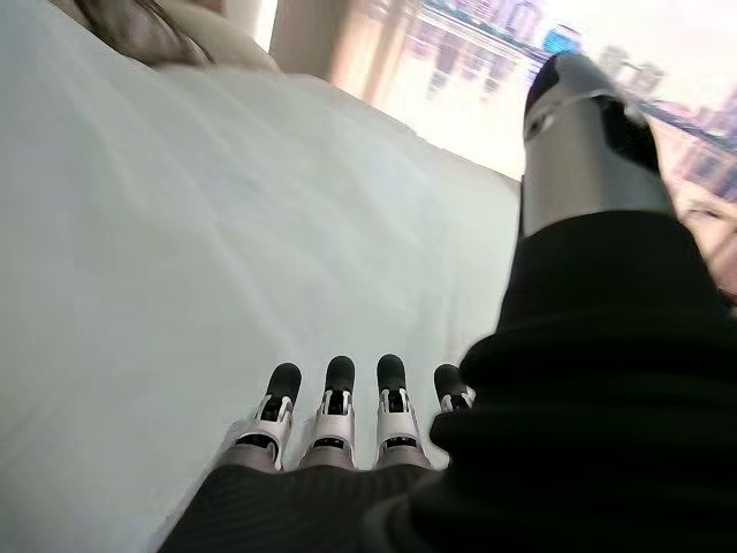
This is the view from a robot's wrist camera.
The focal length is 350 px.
> Say whether the spot at column 362, row 361 sits closer to the lens than the spot at column 399, row 415 does. True or false?
false
> Which sits closer to the camera, the spot at column 458, row 33 or the spot at column 128, row 226, in this frame?
spot at column 128, row 226
> Check which of the spot at column 156, row 315 and the spot at column 311, row 171 is farther from the camera.
spot at column 311, row 171
> distance camera the spot at column 362, row 395
Measure in millimetres. No need to be exact. Leave out the unit.
283
> Work out how far the spot at column 128, row 226 is from the spot at column 362, row 361. Measure in millimetres. No need to be exact. Leave out the unit.
250
> Quick check: how far is the spot at column 458, row 33 from the spot at column 311, row 171, in millimetres? No need to be exact. Leave out the unit.
2463
